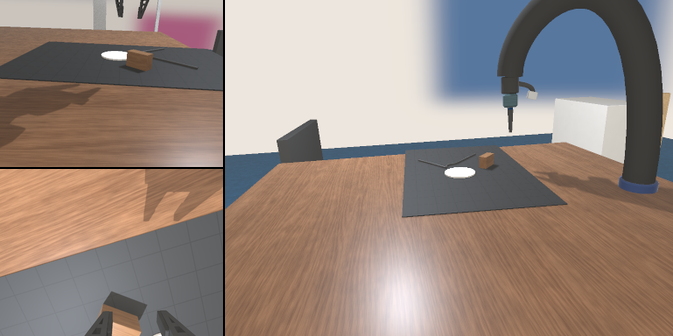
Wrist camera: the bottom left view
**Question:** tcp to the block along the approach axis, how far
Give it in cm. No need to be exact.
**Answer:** Around 8 centimeters

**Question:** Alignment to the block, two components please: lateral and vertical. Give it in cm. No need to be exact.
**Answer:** 1 centimeter left, 7 centimeters down

